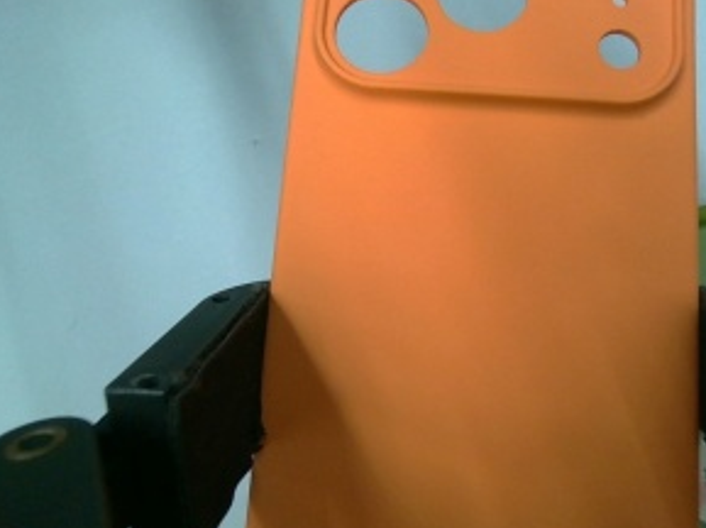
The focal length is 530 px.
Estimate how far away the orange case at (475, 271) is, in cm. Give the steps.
True size ~ 6.6 cm
Edge pixels: (274, 271), (695, 271)
Size in the image = 695 - 274 = 421 px
Depth = focal length * true size / size in the image = 530 * 6.6 / 421 = 8.3 cm
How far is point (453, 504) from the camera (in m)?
0.078
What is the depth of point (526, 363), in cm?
8.0
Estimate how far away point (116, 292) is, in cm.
17.0
